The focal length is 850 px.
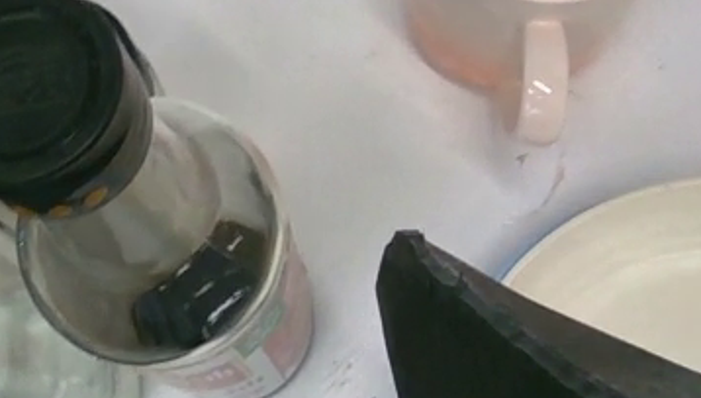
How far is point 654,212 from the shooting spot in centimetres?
33.8

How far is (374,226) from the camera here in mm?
367

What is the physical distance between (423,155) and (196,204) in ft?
0.670

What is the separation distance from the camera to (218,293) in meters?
0.197

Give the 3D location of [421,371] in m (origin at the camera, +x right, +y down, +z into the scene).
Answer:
(0.010, 0.025, 0.132)

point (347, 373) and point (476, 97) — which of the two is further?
point (476, 97)

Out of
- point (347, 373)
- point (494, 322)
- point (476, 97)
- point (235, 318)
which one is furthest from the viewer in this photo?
point (476, 97)

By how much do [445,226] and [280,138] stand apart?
7.9cm

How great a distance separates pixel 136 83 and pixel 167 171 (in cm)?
3.7

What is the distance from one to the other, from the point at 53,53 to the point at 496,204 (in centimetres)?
27.4

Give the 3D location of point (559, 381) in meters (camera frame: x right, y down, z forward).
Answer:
(0.020, 0.018, 0.092)

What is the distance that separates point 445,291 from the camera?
0.405ft

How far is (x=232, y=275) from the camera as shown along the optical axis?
19.8 cm

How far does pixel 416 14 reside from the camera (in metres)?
0.368

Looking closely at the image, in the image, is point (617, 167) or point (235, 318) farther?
point (617, 167)

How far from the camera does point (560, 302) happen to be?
338mm

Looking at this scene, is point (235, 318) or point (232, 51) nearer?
point (235, 318)

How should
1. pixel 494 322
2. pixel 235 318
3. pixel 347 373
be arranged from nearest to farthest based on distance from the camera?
1. pixel 494 322
2. pixel 235 318
3. pixel 347 373

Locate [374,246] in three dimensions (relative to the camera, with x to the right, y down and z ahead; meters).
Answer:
(0.008, 0.019, 0.364)

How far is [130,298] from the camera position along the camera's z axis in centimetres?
18.9

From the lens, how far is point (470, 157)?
1.231 ft

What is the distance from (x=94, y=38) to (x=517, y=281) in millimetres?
239

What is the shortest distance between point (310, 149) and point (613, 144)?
12.3cm
